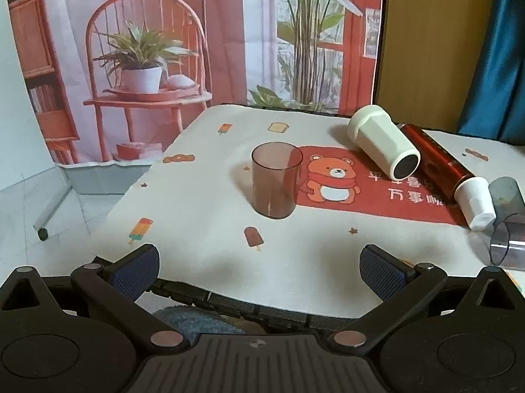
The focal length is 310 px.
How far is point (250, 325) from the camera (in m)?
0.323
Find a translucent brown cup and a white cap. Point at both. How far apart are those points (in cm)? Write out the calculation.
Translucent brown cup: at (276, 161), depth ≈ 42.8 cm
White cap: at (472, 194), depth ≈ 40.1 cm
Gap across the image ≈ 31.2 cm
Depth gap = 42.8 - 40.1 = 2.7 cm
Total distance = sqrt(gap across the image^2 + depth gap^2) = sqrt(31.2^2 + 2.7^2) = 31.3 cm
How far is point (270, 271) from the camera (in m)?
0.371
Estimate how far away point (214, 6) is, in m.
0.756
